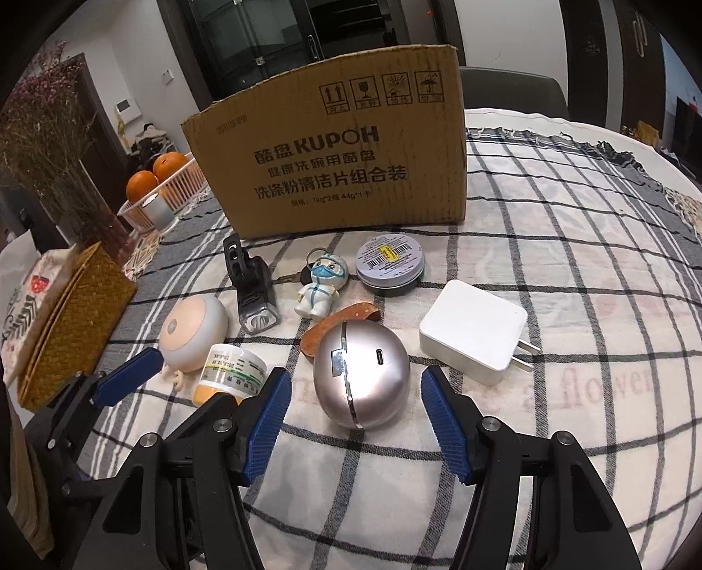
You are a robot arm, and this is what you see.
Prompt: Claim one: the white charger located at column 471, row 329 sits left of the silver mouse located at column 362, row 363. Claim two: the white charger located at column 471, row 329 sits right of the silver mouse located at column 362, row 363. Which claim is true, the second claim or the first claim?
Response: The second claim

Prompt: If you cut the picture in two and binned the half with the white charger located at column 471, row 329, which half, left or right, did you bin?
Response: Right

